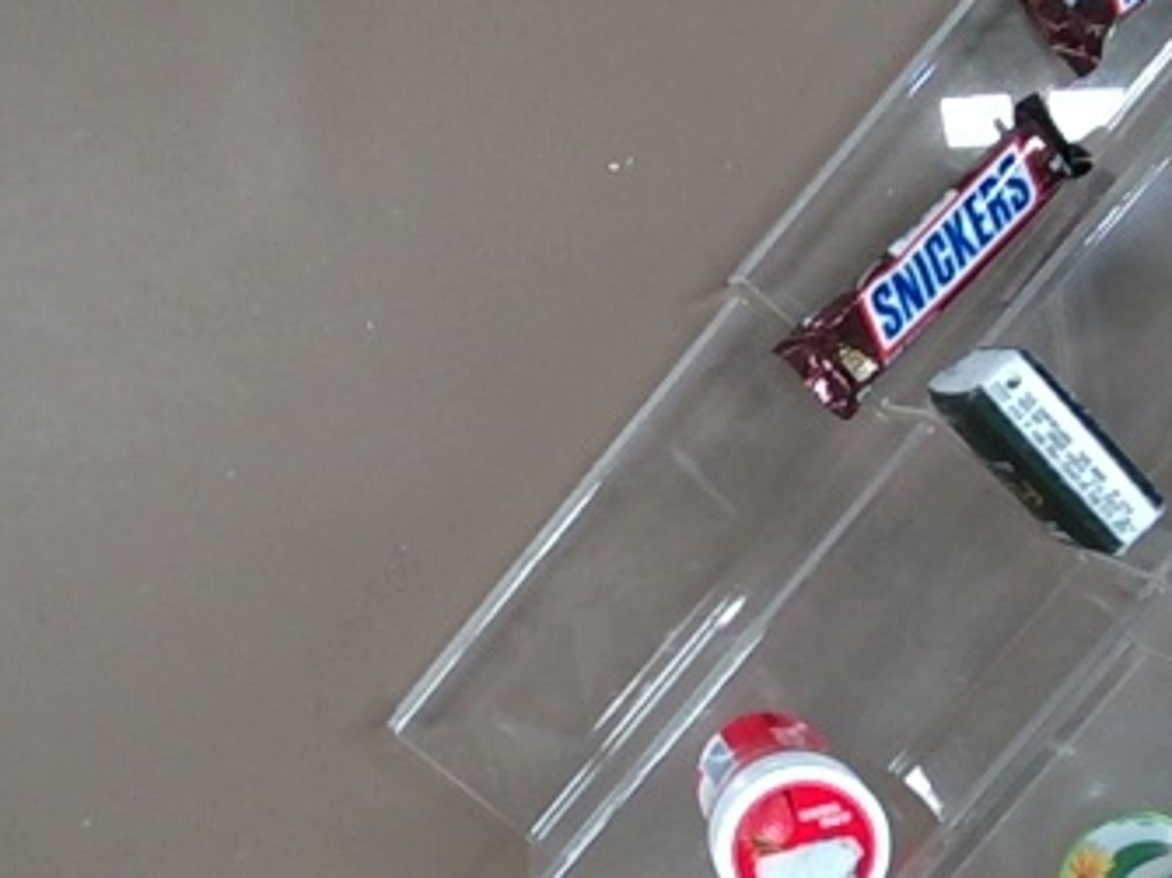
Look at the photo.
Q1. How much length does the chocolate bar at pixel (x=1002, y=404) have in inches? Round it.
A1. 3

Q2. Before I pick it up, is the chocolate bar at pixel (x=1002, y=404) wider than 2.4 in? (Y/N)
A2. N

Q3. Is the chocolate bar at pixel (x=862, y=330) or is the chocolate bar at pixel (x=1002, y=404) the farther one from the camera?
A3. chocolate bar at pixel (x=862, y=330)

